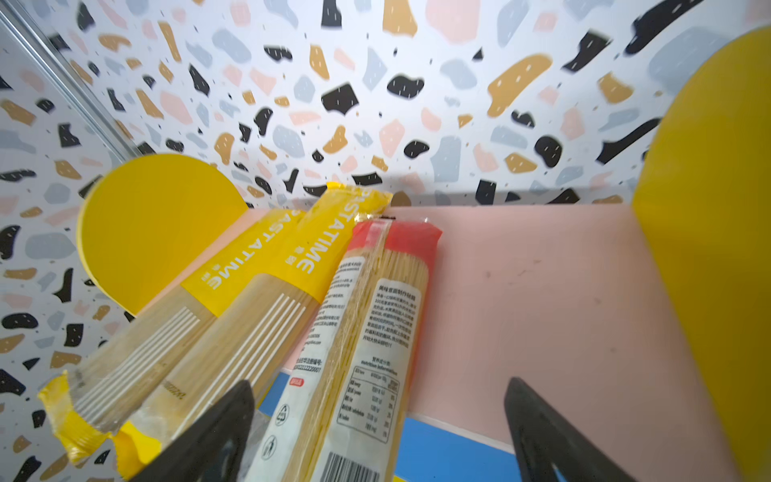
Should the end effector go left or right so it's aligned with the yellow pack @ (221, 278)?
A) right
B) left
B
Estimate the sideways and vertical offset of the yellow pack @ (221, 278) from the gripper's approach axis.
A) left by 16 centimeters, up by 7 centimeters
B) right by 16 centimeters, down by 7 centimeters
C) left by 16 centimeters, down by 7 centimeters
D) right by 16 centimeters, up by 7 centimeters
C
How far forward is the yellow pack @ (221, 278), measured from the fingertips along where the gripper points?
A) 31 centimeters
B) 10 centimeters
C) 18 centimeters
C
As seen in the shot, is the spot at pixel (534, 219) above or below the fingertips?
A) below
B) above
B
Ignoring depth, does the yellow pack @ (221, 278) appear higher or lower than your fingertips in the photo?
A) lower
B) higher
B
